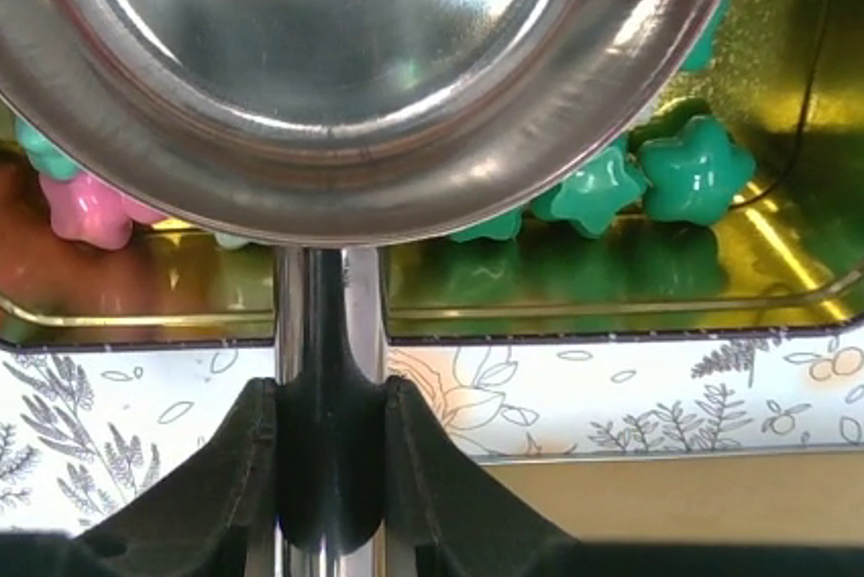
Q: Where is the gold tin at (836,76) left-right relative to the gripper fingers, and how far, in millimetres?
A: Right: 100 millimetres.
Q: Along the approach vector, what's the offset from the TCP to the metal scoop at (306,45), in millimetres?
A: 21 millimetres.
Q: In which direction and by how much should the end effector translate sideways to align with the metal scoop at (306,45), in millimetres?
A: Left: 4 millimetres.
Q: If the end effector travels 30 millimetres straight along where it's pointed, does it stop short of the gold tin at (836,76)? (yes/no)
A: Yes.
